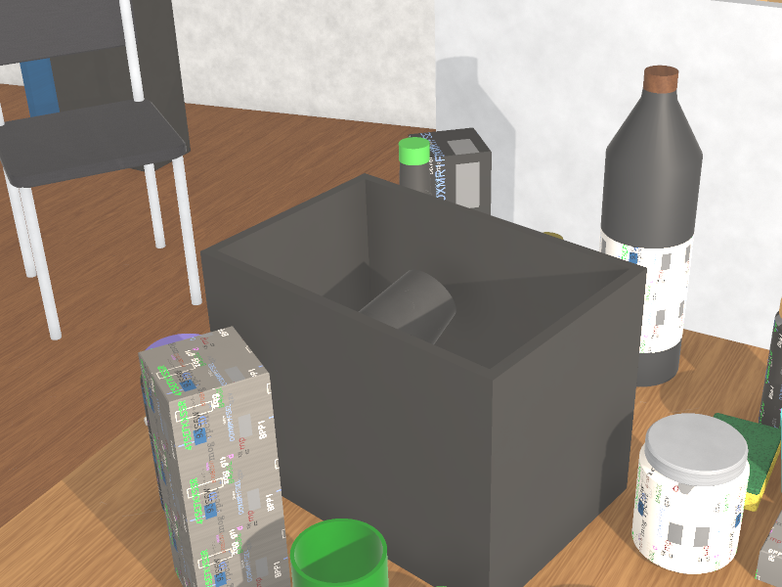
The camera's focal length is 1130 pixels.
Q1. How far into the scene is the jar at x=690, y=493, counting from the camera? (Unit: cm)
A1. 84.9 centimeters

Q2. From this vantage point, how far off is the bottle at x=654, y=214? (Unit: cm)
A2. 102.7 centimeters

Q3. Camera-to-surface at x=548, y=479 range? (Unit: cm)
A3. 86.3 centimeters

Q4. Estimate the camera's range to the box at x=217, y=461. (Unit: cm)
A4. 79.5 centimeters

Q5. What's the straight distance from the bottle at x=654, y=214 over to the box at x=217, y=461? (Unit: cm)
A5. 47.1 centimeters

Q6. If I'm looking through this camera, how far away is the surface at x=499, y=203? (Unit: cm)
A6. 154.2 centimeters

